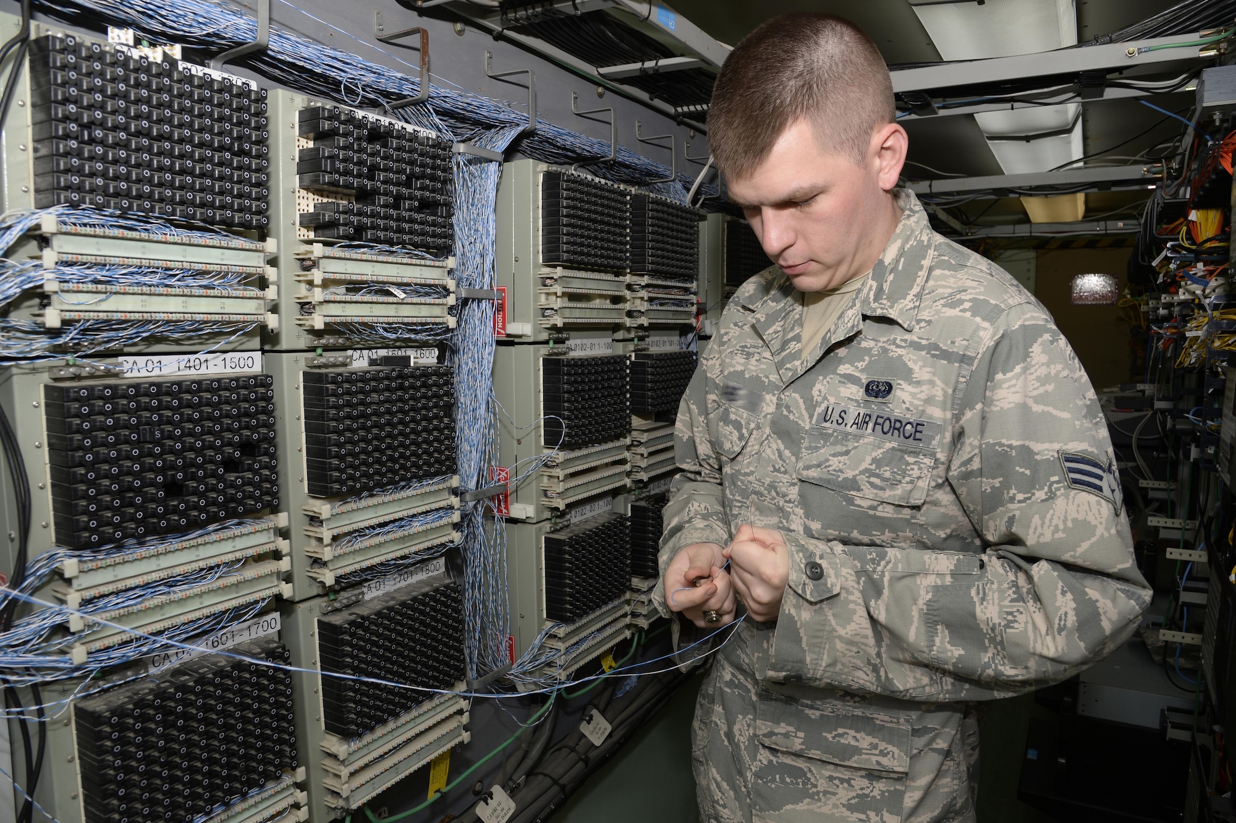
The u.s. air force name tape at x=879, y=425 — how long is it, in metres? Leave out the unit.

0.113

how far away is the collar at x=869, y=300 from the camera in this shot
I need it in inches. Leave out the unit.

32.6

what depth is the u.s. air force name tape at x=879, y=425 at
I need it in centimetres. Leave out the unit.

80.5

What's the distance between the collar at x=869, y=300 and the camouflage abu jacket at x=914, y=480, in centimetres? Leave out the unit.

17.2

